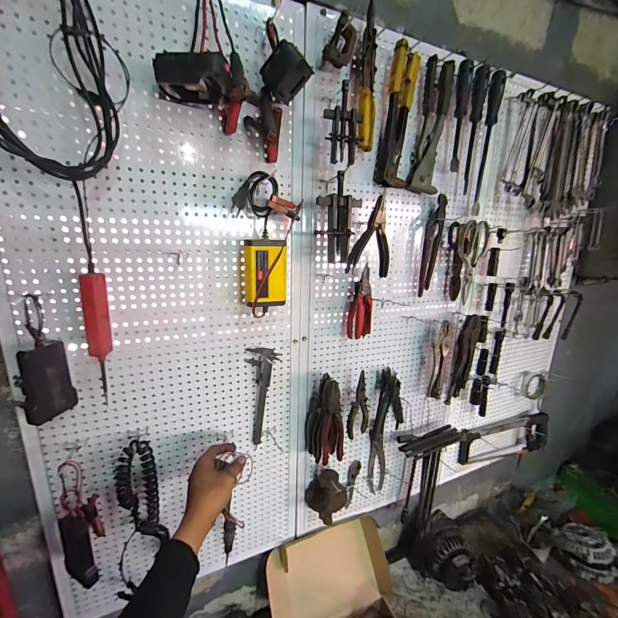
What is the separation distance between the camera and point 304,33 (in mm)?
546

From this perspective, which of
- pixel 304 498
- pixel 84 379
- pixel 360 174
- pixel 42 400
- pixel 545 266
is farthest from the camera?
pixel 545 266

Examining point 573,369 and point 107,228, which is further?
point 573,369

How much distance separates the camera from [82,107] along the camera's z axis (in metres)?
0.443

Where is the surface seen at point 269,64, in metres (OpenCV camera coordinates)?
(-0.060, -0.374, 0.458)

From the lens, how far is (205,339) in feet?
1.959

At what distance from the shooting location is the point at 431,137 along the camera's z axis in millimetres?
664

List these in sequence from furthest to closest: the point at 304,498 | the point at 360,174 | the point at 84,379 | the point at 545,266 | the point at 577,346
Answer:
the point at 577,346 > the point at 545,266 > the point at 304,498 > the point at 360,174 > the point at 84,379

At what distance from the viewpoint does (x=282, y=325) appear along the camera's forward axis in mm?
656

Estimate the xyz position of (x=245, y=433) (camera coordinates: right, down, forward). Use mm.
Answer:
(-143, 279, 673)

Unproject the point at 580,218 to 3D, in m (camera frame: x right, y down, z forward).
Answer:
(0.868, -0.290, 0.958)

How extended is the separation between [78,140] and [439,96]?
2.290ft

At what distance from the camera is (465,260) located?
753 mm

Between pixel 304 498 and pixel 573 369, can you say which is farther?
pixel 573 369

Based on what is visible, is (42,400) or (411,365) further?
(411,365)

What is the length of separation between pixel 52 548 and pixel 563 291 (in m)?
1.546

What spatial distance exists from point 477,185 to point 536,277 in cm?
35.6

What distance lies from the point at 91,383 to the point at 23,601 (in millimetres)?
480

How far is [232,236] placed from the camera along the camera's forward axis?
573 mm

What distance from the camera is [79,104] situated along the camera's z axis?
442 mm

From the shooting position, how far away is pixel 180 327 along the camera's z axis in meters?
0.573

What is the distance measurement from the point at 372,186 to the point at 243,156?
28.3cm

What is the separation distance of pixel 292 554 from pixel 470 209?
1.056 meters
